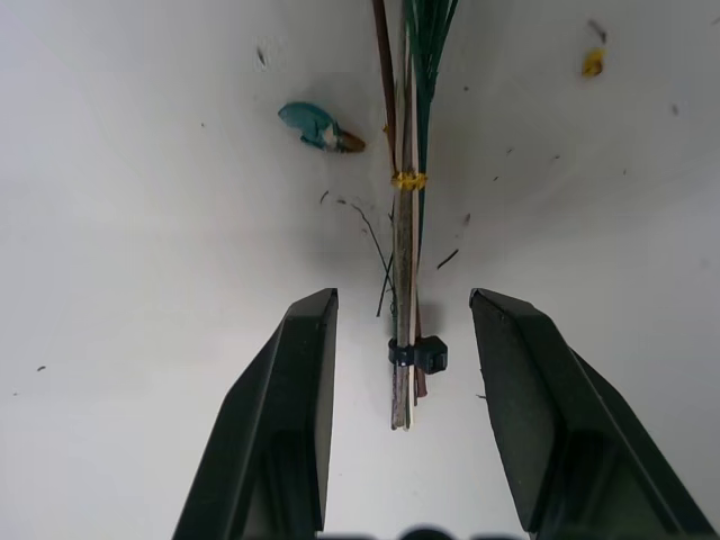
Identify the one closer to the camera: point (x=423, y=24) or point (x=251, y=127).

Point (x=423, y=24) is the nearer one.

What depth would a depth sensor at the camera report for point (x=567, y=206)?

It's 12.4 cm away.

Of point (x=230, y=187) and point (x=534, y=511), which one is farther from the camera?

That would be point (x=230, y=187).

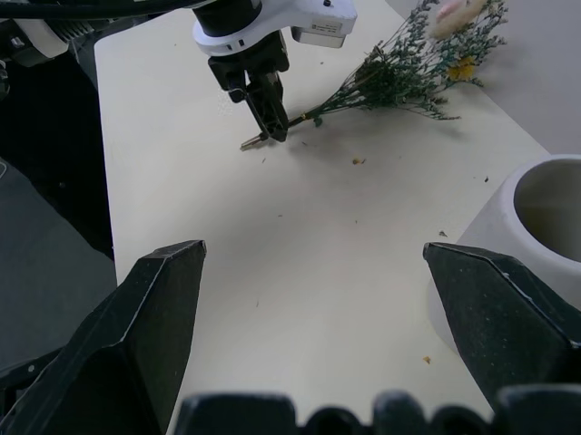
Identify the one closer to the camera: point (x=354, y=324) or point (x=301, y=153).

Point (x=354, y=324) is the nearer one.

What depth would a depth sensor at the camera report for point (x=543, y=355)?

It's 6.2 cm away.

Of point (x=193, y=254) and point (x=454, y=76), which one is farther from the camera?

That would be point (x=454, y=76).

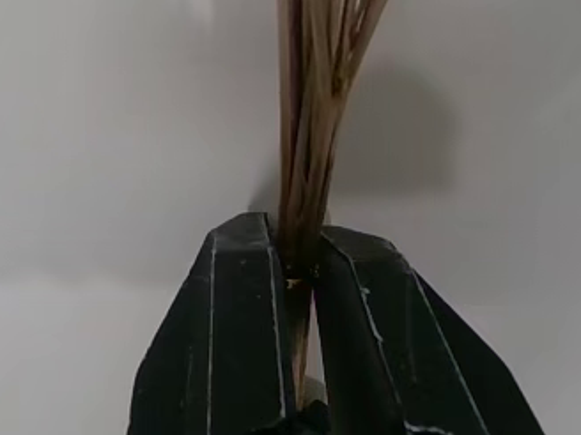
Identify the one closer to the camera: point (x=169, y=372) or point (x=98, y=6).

Point (x=169, y=372) is the nearer one.

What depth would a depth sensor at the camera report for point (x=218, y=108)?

It's 11.6 cm away.

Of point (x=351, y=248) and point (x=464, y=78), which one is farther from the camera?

That would be point (x=464, y=78).

